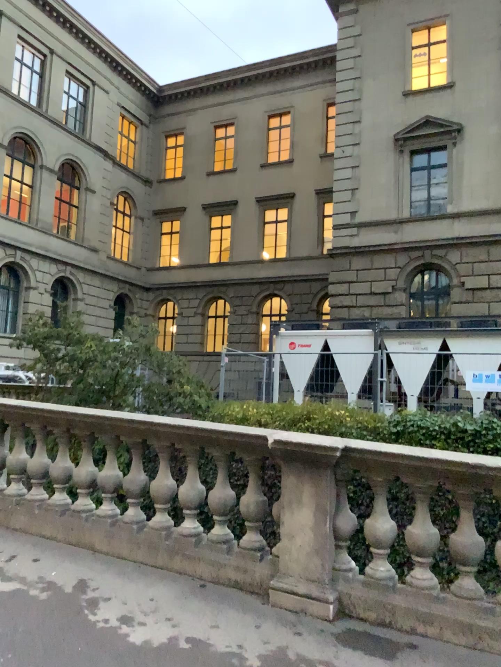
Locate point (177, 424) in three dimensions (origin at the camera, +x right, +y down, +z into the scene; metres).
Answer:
(-0.53, 0.73, 4.12)

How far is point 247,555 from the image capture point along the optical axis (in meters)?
3.81

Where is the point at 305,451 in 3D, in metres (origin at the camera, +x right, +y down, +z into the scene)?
(0.36, 0.80, 3.57)

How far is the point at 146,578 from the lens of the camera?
12.3 ft

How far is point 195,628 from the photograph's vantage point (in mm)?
3141

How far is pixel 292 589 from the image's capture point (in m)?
3.48

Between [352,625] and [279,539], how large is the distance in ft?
2.15

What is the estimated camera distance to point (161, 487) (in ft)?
13.7

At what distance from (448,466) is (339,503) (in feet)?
2.46

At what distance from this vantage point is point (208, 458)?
409cm

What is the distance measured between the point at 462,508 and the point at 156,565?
83.6 inches

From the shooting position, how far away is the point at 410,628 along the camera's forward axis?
3250 mm

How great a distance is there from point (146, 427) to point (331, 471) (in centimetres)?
147

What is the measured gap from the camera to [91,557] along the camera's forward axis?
13.3 feet

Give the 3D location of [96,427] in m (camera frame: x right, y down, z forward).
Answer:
(-1.23, 0.81, 4.47)

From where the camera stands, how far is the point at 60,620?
10.2 ft
